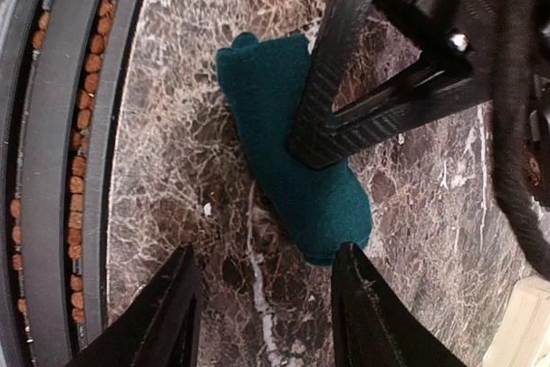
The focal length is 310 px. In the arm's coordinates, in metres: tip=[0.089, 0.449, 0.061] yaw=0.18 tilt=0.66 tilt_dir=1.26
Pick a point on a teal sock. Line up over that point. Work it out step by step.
Teal sock: pixel (322, 206)
Going straight down, the gripper lands at: (226, 217)
Offset right in the picture ≈ 0.030 m
Offset up in the picture ≈ 0.009 m
Picture right, in the arm's axes = (cos(yaw), sin(yaw)) = (cos(0.18), sin(0.18)) = (0.984, 0.179)
Picture up, in the arm's axes = (-sin(yaw), cos(yaw)) = (-0.179, 0.984)
Move = offset right * picture right + offset up * picture up = 0.030 * (0.984, 0.179) + 0.009 * (-0.179, 0.984) = (0.028, 0.014) m
Goal = tip + move = (0.089, 0.449) + (0.028, 0.014) = (0.117, 0.463) m
Distance to move = sqrt(0.028^2 + 0.014^2) = 0.031 m
Already lined up (within 0.02 m)? 0.031 >= 0.02, so no
